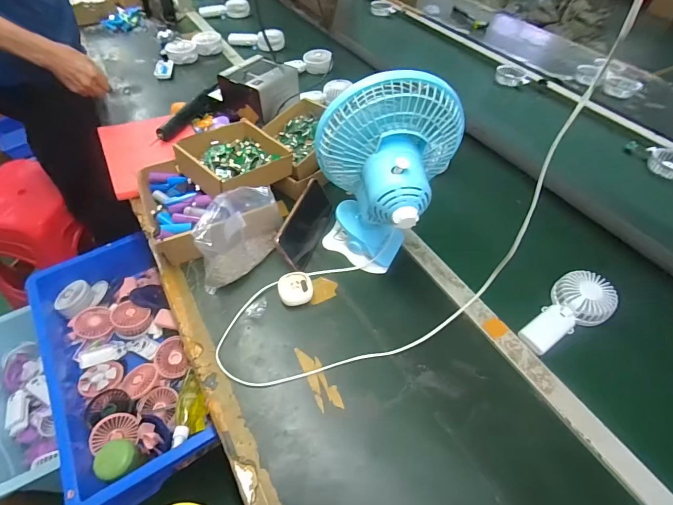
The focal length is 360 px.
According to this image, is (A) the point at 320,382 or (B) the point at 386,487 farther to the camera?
(A) the point at 320,382

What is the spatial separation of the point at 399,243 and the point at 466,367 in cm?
23.3

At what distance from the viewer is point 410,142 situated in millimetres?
508

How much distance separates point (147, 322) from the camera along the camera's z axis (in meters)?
0.889

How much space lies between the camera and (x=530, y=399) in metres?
0.491

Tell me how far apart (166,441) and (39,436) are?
1.202 ft

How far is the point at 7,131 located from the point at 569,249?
5.970 feet

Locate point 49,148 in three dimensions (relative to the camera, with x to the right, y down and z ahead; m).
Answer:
(-0.701, -0.253, 0.891)

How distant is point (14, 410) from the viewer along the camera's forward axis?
2.776 feet

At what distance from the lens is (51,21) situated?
783 mm

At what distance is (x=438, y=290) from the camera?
0.614 metres

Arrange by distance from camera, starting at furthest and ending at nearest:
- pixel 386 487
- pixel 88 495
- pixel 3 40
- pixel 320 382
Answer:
pixel 3 40 → pixel 88 495 → pixel 320 382 → pixel 386 487

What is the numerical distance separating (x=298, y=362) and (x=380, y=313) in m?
0.150

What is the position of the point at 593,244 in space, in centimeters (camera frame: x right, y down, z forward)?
(50.8, -1.5, 72.0)

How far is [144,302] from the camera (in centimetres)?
88.1

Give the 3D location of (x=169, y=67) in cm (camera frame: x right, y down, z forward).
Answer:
(-47.2, -52.2, 103.2)

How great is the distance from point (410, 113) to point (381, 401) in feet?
1.266

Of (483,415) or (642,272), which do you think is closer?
(483,415)

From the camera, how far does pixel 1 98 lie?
31.68 inches

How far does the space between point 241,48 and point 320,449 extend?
1.182 metres

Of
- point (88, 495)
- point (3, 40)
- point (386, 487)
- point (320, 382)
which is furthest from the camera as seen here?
point (3, 40)

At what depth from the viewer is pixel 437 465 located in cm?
45.3

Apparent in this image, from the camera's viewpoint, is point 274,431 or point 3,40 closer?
point 274,431
